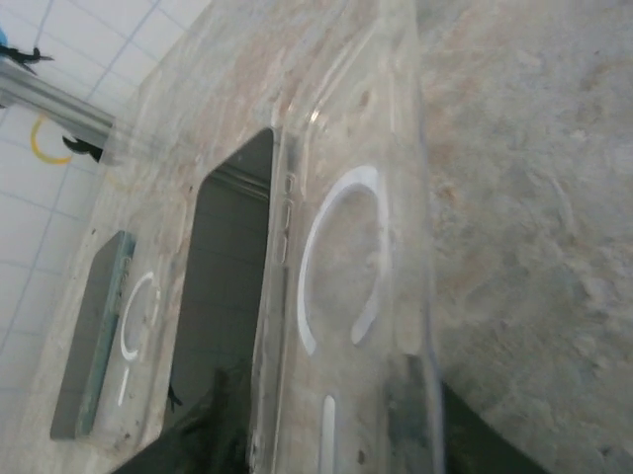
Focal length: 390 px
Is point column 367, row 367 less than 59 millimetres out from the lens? No.
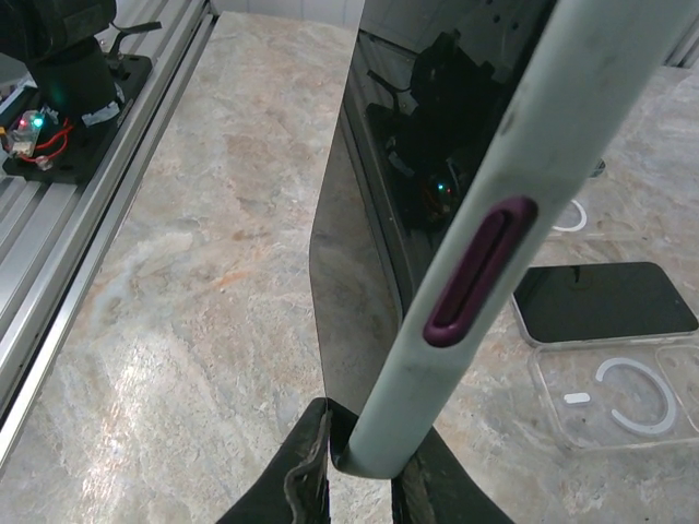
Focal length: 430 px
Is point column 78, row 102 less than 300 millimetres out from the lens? No.
